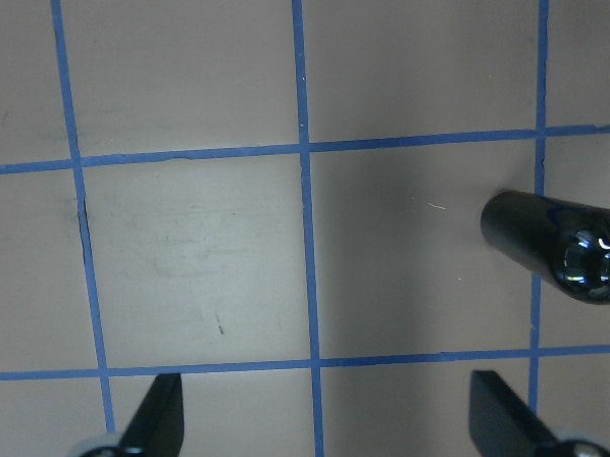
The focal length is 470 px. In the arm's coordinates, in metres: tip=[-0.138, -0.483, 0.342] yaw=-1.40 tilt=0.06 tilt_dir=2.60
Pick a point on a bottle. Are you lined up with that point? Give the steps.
Bottle: pixel (559, 238)
Going straight down, the gripper lands at: (310, 219)
Error right in the picture ≈ 0.182 m
Error up in the picture ≈ 0.009 m (measured in the arm's xy plane; from this camera angle, the point appears below the landing spot)
Picture right, in the arm's axes = (cos(yaw), sin(yaw)) = (cos(-1.40), sin(-1.40)) = (0.170, -0.985)
Picture up, in the arm's axes = (-sin(yaw), cos(yaw)) = (0.985, 0.170)
Move = error right · picture right + error up · picture up = 0.182 · (0.170, -0.985) + 0.009 · (0.985, 0.170) = (0.040, -0.178) m
New position = tip + move = (-0.138, -0.483) + (0.040, -0.178) = (-0.098, -0.661) m
Distance to move = √(0.040² + (-0.178)²) = 0.182 m
Lined up (within 0.02 m)? 0.182 ≥ 0.02, so no
